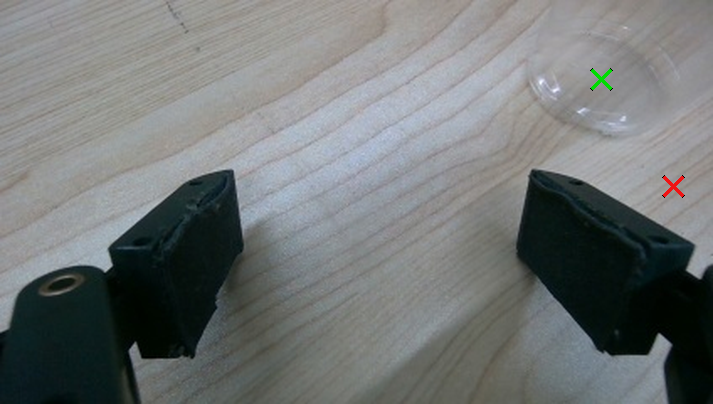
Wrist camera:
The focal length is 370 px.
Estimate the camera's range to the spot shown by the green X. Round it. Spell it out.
Thirteen centimetres
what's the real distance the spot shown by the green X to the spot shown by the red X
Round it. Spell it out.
Four centimetres
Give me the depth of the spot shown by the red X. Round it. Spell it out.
Eleven centimetres
